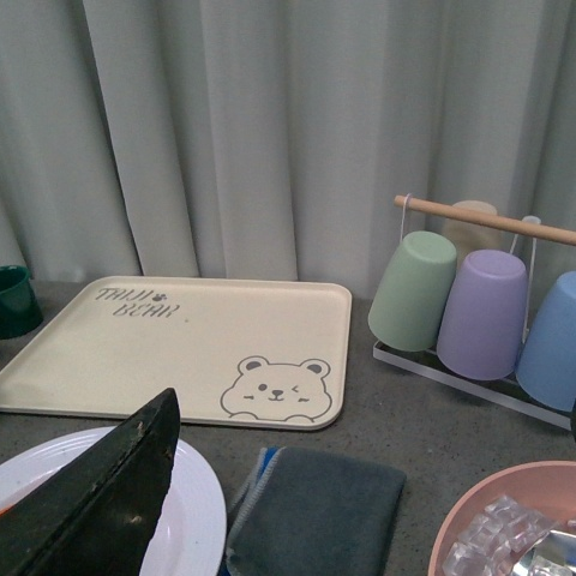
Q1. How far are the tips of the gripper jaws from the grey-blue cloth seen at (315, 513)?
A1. 12.1 inches

